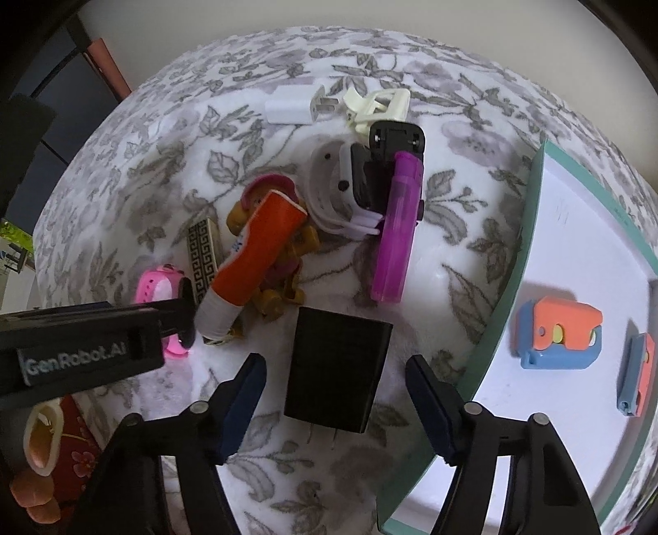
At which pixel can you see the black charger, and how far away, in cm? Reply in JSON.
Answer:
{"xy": [337, 371], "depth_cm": 10.1}

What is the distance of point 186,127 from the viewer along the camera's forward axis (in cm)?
20.9

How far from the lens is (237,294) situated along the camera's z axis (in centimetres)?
10.6

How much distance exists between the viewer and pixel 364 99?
159 millimetres

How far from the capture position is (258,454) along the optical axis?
0.118 metres

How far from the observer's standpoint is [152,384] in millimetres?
134

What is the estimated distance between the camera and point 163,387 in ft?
0.436

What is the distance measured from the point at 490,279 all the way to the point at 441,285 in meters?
0.035

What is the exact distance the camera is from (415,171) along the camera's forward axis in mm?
119

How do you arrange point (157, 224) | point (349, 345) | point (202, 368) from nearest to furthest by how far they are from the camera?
point (349, 345) < point (202, 368) < point (157, 224)

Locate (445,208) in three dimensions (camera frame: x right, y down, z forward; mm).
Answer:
(73, -53, 148)

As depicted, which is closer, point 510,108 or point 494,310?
point 494,310

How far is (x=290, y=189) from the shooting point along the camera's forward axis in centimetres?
13.4

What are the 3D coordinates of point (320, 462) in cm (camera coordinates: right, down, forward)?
(-0.7, 9.4, 11.4)

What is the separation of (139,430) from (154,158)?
0.279m

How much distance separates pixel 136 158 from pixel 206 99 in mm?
112

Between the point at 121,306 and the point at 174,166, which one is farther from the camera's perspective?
the point at 174,166

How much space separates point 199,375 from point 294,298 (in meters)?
0.078

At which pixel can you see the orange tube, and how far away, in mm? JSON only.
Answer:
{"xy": [257, 255], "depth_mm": 102}
